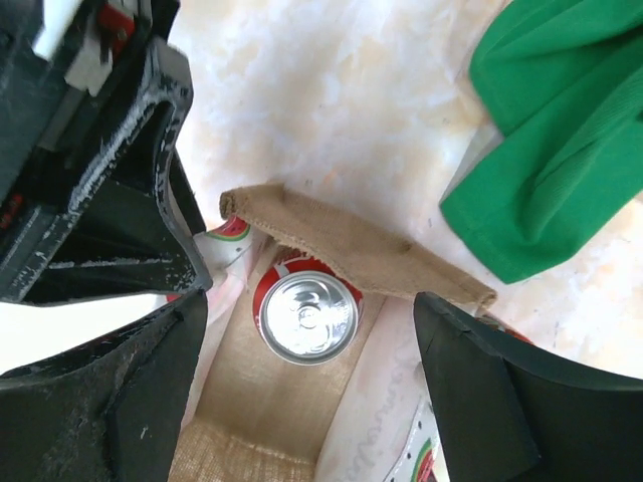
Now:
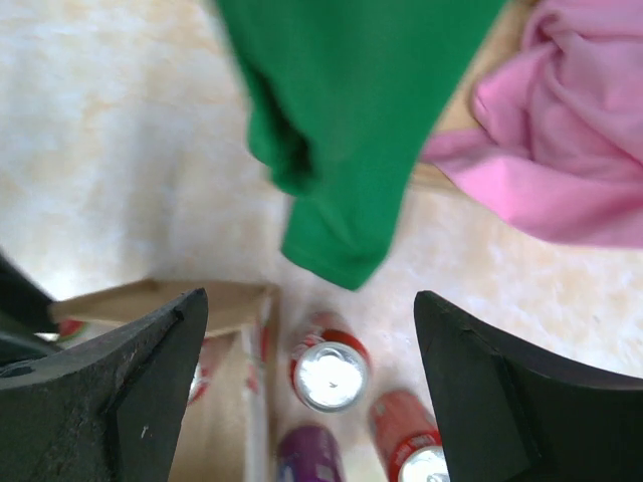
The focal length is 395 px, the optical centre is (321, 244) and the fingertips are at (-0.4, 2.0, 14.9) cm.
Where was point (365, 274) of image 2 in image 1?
[532, 271]
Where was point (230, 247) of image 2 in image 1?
[383, 180]
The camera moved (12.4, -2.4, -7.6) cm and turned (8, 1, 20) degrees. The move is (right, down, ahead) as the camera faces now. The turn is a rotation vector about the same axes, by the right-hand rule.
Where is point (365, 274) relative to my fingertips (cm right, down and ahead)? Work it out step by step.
In image 1: (532, 271)
Lens distortion: small
With the camera's turn undone = (532, 271) rotated by (-8, -1, -20) degrees = (531, 252)
Disparity in x = 531 - 365 = 166 px
Pixels from centre = 531 - 321 = 210 px
Depth = (focal length * move right - pixels from centre * move ahead) / disparity = (395 * 12.4 - 210 * (-7.6)) / 166 = (4898 - (-1596)) / 166 = 6494 / 166 = 39.1 cm
Right of the camera = (x - centre x) * depth / focal length = (365 - 321) * 39.1 / 395 = 4.4 cm
Down from the camera = (y - centre y) * depth / focal length = (274 - 244) * 39.1 / 395 = 3.0 cm
Offset = (right, down, depth) - fingertips = (4.4, 3.0, 39.1) - (-0.4, 2.0, 14.9) = (4.8, 1.0, 24.2) cm
Would the fingertips close on that exact spot? no
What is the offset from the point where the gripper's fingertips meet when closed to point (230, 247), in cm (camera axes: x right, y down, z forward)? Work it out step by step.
In image 1: (383, 180)
Lens distortion: small
With the camera's turn undone = (383, 180) rotated by (-8, -1, -20) degrees = (359, 219)
Disparity in x = 359 - 230 = 129 px
Pixels from centre = 359 - 321 = 38 px
Depth = (focal length * move right - pixels from centre * move ahead) / disparity = (395 * 12.4 - 38 * (-7.6)) / 129 = (4898 - (-288.8)) / 129 = 5186.8 / 129 = 40.2 cm
Right of the camera = (x - centre x) * depth / focal length = (230 - 321) * 40.2 / 395 = -9.3 cm
Down from the camera = (y - centre y) * depth / focal length = (247 - 244) * 40.2 / 395 = 0.3 cm
Offset = (right, down, depth) - fingertips = (-9.3, 0.3, 40.2) - (-0.4, 2.0, 14.9) = (-8.9, -1.7, 25.3) cm
Would the fingertips close on that exact spot? no
